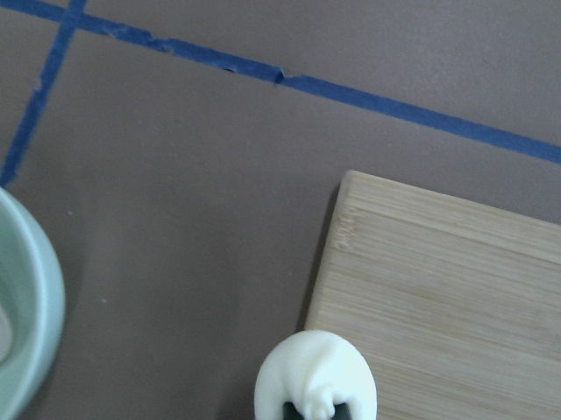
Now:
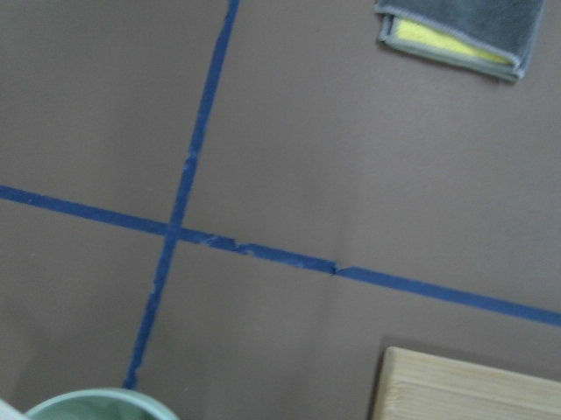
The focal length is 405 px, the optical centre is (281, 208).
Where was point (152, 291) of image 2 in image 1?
[37, 88]
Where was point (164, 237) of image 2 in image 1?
[59, 24]
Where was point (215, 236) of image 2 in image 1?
[125, 27]
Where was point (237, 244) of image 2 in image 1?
[153, 38]
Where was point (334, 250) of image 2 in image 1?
[282, 52]
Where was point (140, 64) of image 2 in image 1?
out of view
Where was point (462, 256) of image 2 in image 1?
[452, 70]
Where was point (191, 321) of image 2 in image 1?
[83, 129]
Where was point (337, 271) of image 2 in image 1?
[281, 80]
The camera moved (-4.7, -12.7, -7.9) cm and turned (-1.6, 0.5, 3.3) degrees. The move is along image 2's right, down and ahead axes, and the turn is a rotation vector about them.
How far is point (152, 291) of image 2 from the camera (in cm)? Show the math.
In image 1: (37, 88)
Lens distortion: small
Corrected for the turn = (37, 88) rotated by (1.6, -0.5, -3.3) degrees = (23, 90)
Shift in y = 90 − 291 = -201 px
Pixels from centre = 90 − 208 = -118 px
Depth = (focal length × move down − pixels from centre × move ahead) / shift = (405 × (-12.7) − (-118) × (-7.9)) / (-201) = (-5143.5 − 932.2) / (-201) = -6075.7 / (-201) = 30.2 cm
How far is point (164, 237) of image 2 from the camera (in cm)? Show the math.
In image 1: (59, 24)
Lens distortion: small
Corrected for the turn = (59, 24) rotated by (1.6, -0.5, -3.3) degrees = (41, 23)
Shift in y = 23 − 237 = -214 px
Pixels from centre = 23 − 208 = -185 px
Depth = (focal length × move down − pixels from centre × move ahead) / shift = (405 × (-12.7) − (-185) × (-7.9)) / (-214) = (-5143.5 − 1461.5) / (-214) = -6605 / (-214) = 30.9 cm
